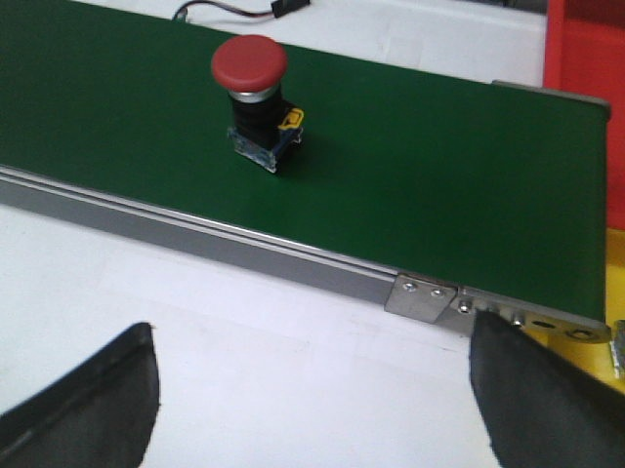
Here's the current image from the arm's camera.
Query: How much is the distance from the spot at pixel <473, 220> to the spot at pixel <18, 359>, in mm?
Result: About 302 millimetres.
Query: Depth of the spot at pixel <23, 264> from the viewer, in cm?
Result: Approximately 34.7 centimetres.
